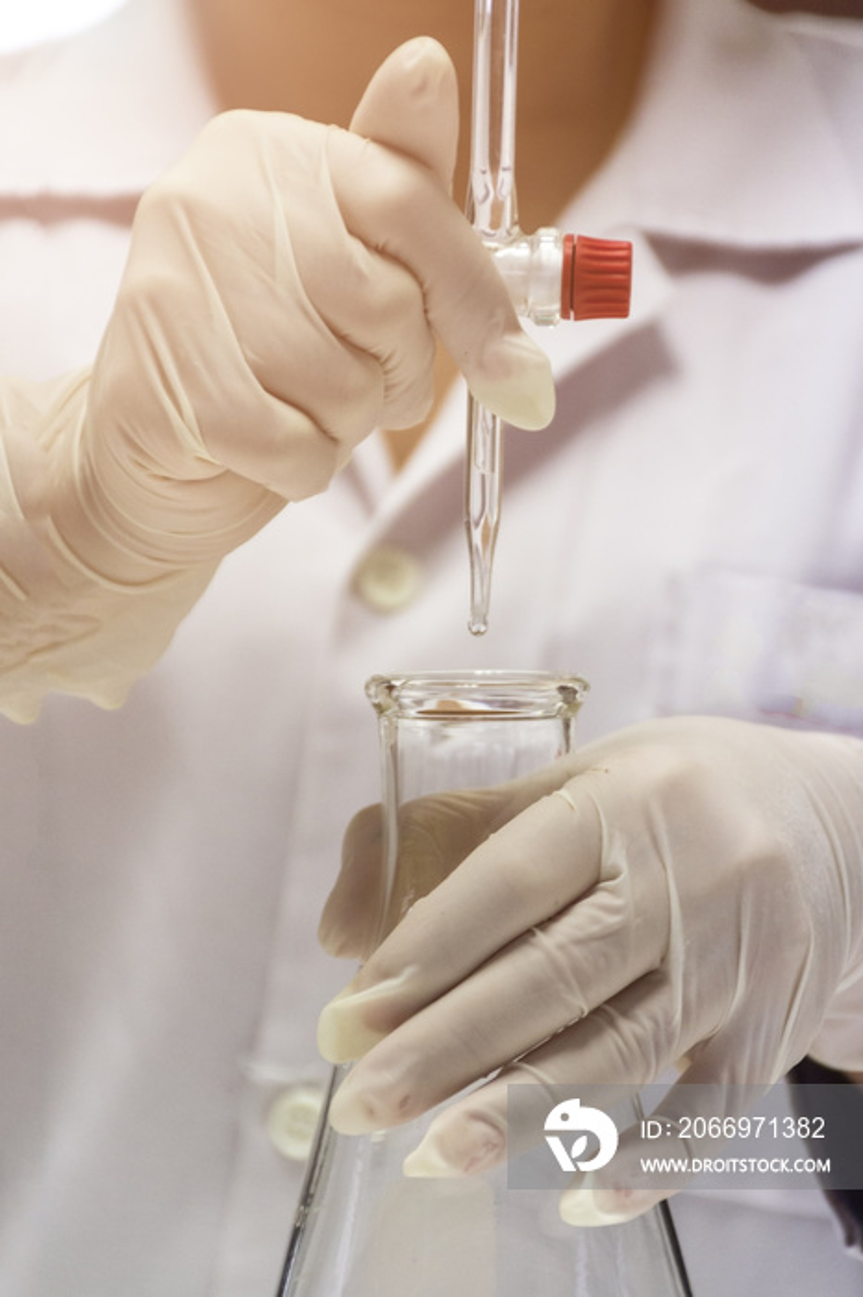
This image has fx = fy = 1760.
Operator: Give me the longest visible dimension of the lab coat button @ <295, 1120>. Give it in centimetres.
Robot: 2.1
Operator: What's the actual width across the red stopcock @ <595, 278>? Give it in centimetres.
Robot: 1.8
